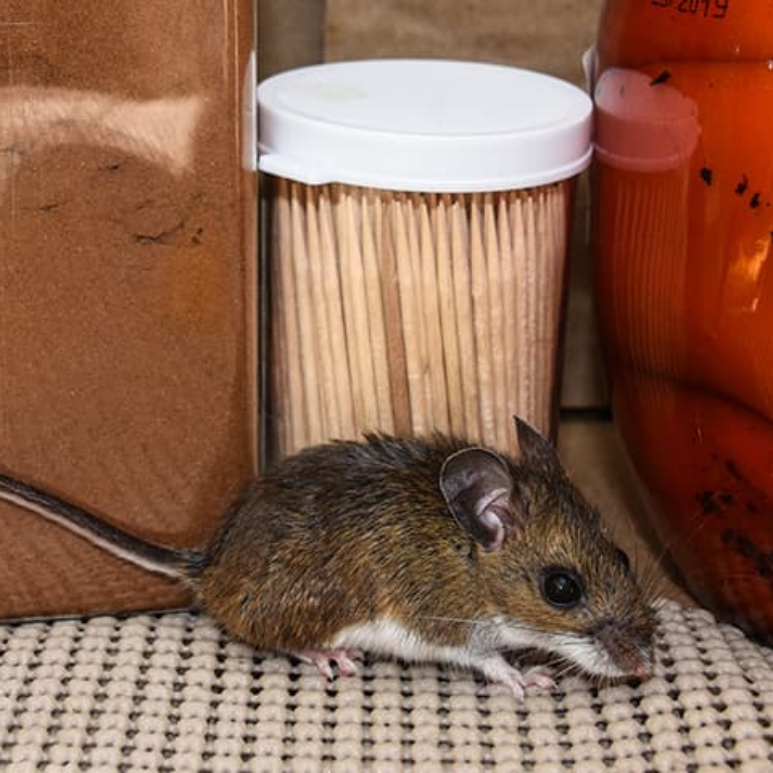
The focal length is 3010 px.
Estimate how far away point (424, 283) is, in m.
0.454
